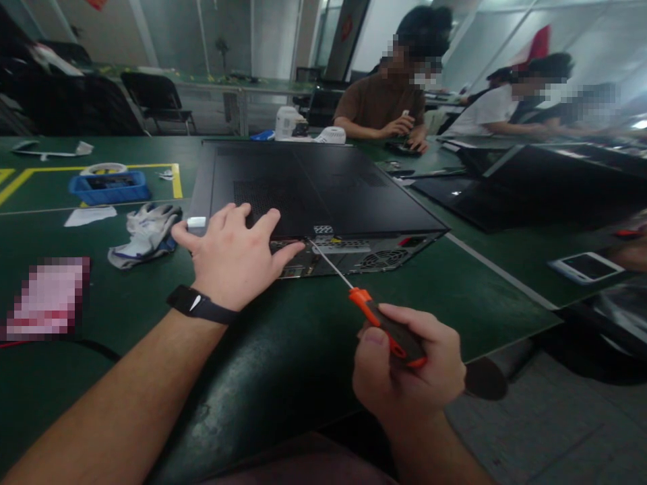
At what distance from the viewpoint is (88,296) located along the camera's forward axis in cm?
28.2

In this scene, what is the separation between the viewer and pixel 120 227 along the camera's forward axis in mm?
380

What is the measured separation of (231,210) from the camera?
23.6cm

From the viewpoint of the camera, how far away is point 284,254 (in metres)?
0.255

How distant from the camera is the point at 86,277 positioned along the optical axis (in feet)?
0.961

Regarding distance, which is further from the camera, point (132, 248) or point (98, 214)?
point (98, 214)

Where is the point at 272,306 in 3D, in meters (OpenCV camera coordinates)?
(-0.088, 0.141, 0.345)

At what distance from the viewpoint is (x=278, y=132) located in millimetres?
888

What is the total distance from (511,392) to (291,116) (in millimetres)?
1759

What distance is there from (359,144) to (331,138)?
1.634ft

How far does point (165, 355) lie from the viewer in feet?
0.469

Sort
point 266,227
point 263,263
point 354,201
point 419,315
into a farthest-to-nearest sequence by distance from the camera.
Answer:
point 354,201
point 266,227
point 263,263
point 419,315

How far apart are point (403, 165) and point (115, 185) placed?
100.0 cm

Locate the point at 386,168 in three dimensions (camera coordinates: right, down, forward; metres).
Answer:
(0.218, -0.367, 0.853)

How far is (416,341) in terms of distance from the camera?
17.5 cm

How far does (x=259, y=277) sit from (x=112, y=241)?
37.5 centimetres

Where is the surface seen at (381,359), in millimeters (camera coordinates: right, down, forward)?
(39, 113, 165)

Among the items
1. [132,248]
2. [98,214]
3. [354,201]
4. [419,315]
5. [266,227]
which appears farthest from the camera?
[354,201]

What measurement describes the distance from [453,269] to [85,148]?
45.13 inches

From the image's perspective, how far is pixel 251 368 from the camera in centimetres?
27.0

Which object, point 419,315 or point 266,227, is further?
point 266,227

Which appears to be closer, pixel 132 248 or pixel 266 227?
pixel 266 227

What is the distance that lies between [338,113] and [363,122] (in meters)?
0.153
